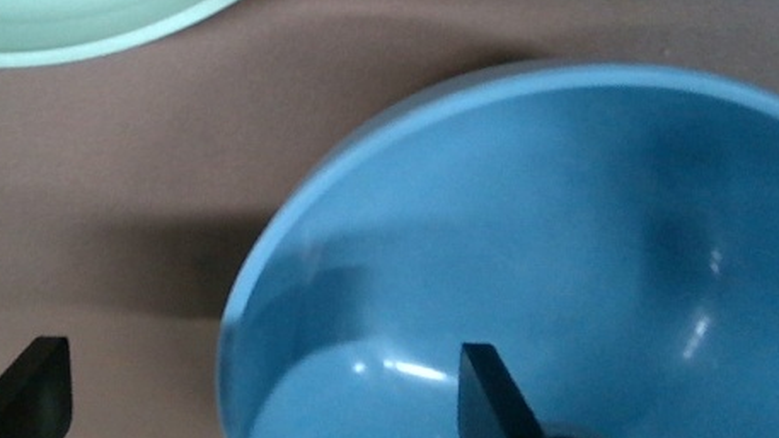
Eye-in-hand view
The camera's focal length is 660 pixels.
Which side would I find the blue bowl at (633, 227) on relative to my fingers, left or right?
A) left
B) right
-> B)
